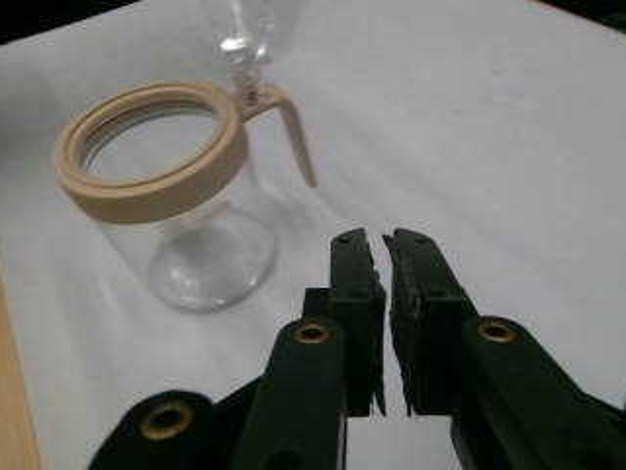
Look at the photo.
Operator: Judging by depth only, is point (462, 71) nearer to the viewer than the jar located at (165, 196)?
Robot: No
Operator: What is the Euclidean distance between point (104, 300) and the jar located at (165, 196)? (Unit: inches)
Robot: I'd say 4.5 in.
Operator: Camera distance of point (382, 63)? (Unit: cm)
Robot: It's 36.8 cm away.
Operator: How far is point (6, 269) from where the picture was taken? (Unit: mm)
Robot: Roughly 271 mm from the viewpoint.
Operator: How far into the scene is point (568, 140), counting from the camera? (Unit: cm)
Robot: Depth: 28.4 cm.
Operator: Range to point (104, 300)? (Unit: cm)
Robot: 24.7 cm or so.
